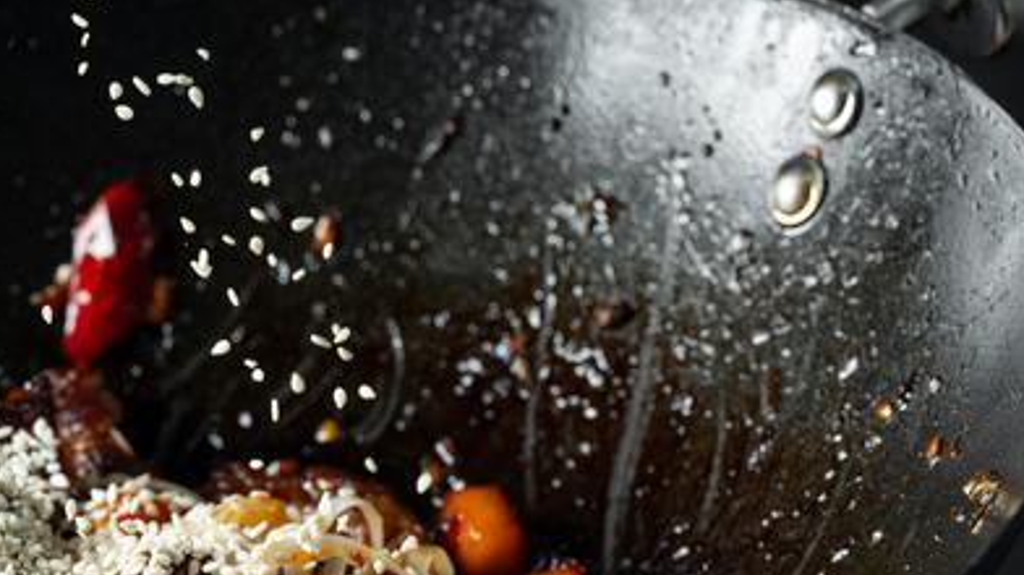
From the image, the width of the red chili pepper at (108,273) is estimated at 1.6 centimeters.
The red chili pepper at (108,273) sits 57.3 centimeters from the camera.
